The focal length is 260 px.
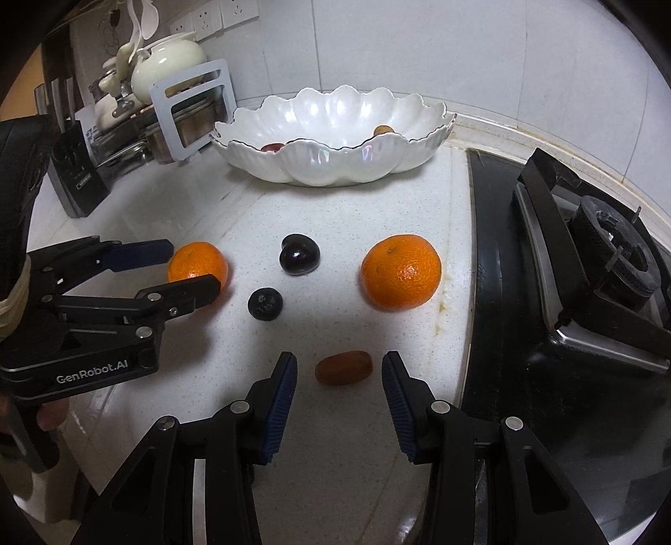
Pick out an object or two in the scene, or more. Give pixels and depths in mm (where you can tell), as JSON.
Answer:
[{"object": "black knife block", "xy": [76, 172]}, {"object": "small brown fruit", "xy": [344, 368], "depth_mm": 123}, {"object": "black gas stove", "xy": [587, 260]}]

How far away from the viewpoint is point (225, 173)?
0.980ft

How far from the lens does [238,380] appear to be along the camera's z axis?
135 millimetres

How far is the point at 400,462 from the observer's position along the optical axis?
10.3 cm

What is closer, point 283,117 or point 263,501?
point 263,501

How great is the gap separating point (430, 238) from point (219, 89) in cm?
48.5

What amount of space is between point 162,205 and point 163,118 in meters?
0.163

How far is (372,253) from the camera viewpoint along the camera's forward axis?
0.480ft

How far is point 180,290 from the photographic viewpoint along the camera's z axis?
0.116m

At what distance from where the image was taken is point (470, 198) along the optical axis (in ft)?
0.747

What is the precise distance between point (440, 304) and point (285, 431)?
0.119 metres

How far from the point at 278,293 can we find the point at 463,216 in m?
0.173

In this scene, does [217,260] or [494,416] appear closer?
[494,416]

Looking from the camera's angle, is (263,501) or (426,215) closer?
(263,501)

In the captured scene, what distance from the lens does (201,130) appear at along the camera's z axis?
0.365 metres

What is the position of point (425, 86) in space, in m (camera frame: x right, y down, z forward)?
(0.135, -0.318, 0.300)

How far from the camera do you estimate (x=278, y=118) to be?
31.8 centimetres

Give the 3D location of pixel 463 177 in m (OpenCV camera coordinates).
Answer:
(0.143, -0.127, 0.255)
